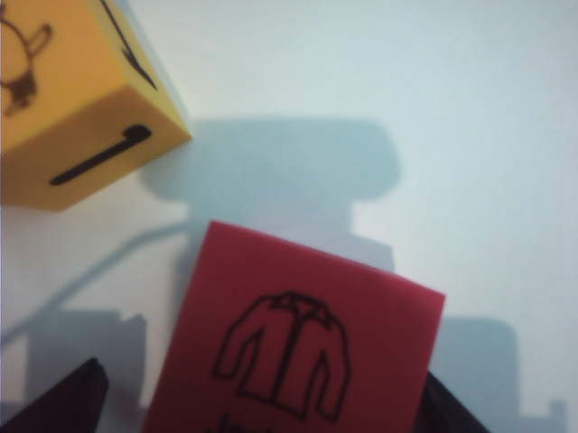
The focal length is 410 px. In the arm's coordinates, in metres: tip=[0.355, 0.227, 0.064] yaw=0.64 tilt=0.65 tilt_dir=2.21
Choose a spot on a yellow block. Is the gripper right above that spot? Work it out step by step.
Yellow block: at (88, 113)
Where the gripper would land: (255, 374)
Offset right in the image ~ -0.039 m
Offset up in the image ~ 0.059 m
Image right, in the arm's axes = (cos(yaw), sin(yaw)) = (cos(0.64), sin(0.64)) = (0.802, 0.597)
Image up, in the arm's axes = (-sin(yaw), cos(yaw)) = (-0.597, 0.802)
Move = offset right * image right + offset up * image up = -0.039 * (0.802, 0.597) + 0.059 * (-0.597, 0.802) = (-0.067, 0.024) m
New position = tip + move = (0.355, 0.227) + (-0.067, 0.024) = (0.288, 0.251) m
Length of the move = sqrt((-0.067)**2 + 0.024**2) = 0.071 m
Lined up (within 0.02 m)? 0.071 >= 0.02, so no
